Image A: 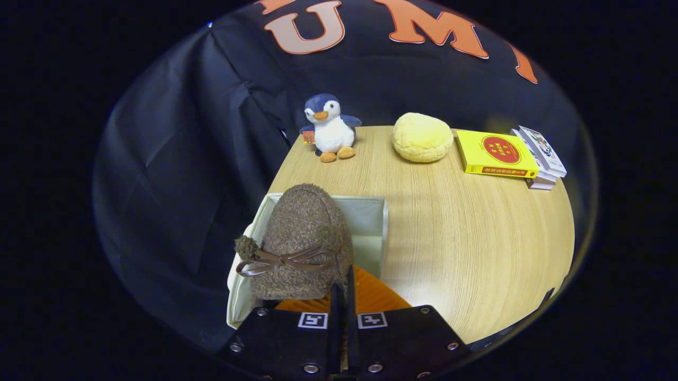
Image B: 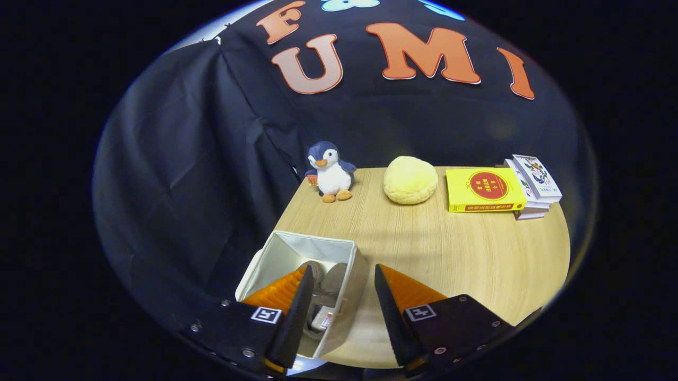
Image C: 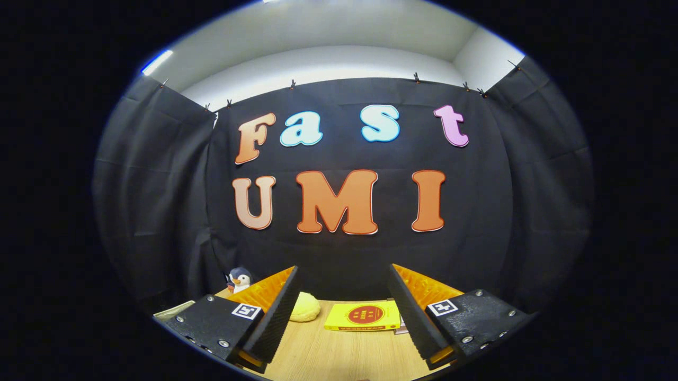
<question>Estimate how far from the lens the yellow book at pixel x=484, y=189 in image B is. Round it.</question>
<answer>approx. 41 centimetres</answer>
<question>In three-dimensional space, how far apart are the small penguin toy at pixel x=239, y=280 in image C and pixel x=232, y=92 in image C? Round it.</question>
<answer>approx. 176 centimetres</answer>
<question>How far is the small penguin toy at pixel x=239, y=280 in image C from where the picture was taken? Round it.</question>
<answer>approx. 56 centimetres</answer>
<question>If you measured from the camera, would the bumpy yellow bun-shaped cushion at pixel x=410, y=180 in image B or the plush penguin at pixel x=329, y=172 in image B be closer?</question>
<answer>the bumpy yellow bun-shaped cushion</answer>
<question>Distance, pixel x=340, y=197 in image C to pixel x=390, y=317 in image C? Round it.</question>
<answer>approx. 61 centimetres</answer>
